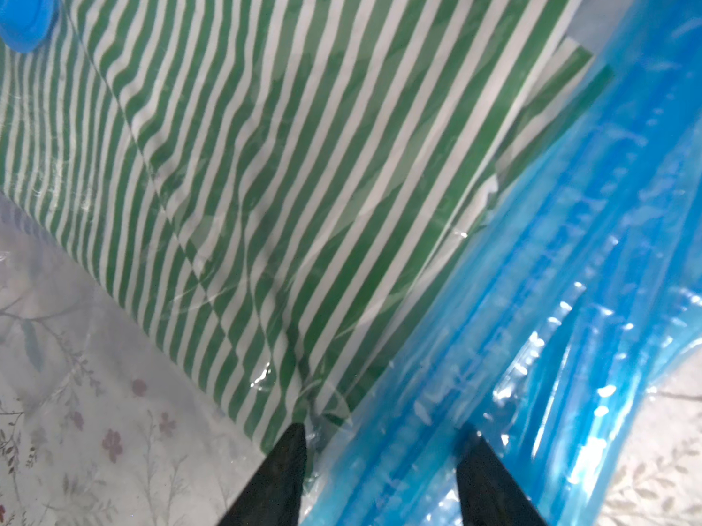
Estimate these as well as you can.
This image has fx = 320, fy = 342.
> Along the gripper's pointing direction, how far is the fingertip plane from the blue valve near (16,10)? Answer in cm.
9.7 cm
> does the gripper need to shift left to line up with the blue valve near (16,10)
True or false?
true
